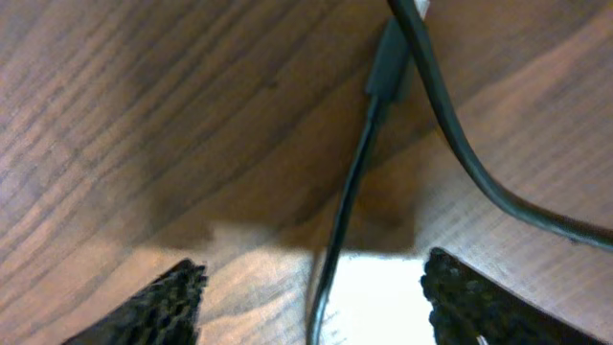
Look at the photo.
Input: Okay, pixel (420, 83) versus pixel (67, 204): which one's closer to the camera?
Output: pixel (420, 83)
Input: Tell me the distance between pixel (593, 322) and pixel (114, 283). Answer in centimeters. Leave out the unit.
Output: 17.7
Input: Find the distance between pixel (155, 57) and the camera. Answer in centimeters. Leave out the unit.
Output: 10.3
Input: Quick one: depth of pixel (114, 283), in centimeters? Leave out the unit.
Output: 12.3
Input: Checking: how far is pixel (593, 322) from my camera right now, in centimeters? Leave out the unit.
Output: 10.8
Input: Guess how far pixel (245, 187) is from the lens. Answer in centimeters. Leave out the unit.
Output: 10.9
